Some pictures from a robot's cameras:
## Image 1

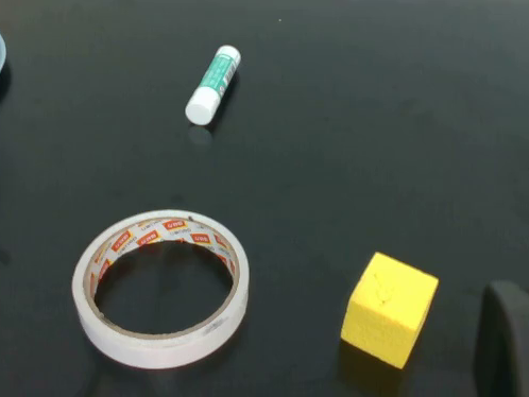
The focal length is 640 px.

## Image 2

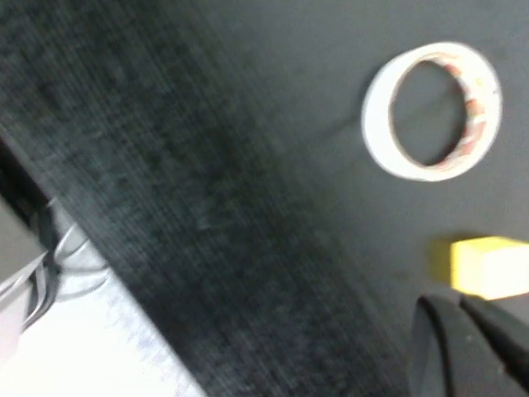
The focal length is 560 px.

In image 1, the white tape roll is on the left.
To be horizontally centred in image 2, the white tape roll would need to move left.
